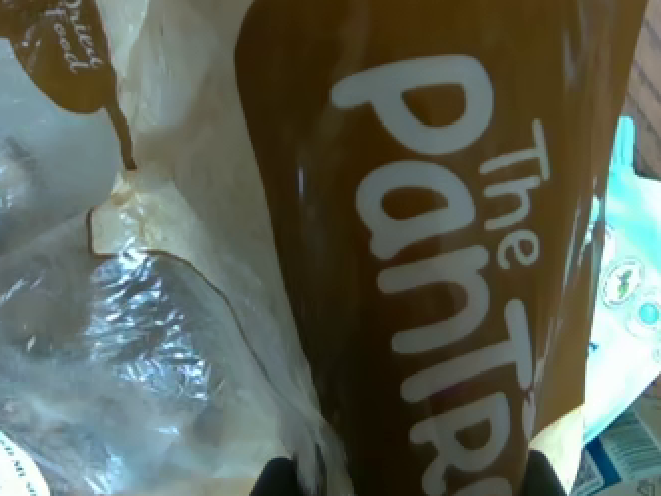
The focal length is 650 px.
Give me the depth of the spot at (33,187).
12.2 centimeters
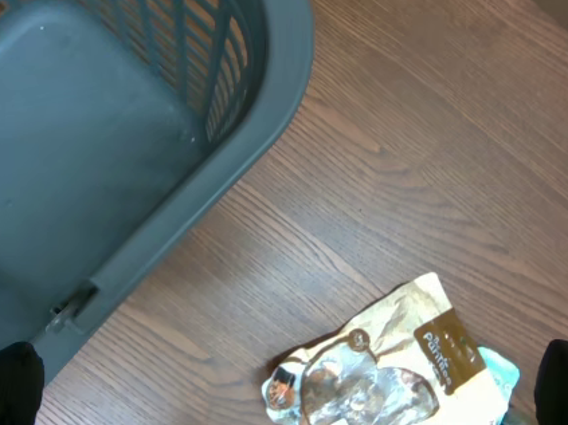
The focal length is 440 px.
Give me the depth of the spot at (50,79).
42.7 centimeters
